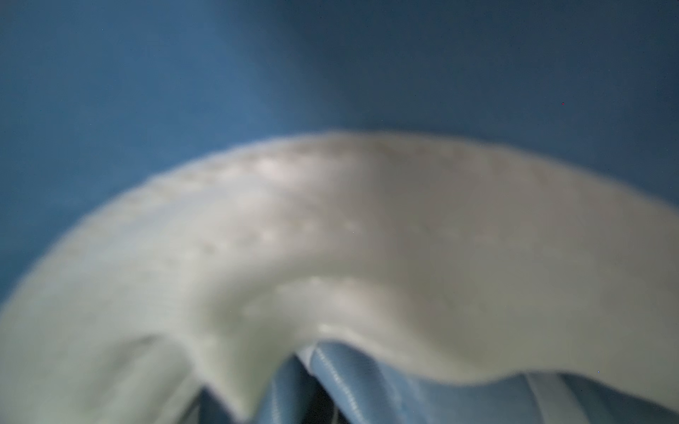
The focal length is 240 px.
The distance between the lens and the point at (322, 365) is 6.5 centimetres.
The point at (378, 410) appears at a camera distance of 6.1 centimetres.
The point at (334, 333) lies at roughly 6.6 centimetres from the camera.
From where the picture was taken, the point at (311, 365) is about 6.6 centimetres away.
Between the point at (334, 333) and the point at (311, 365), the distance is 1.0 centimetres.
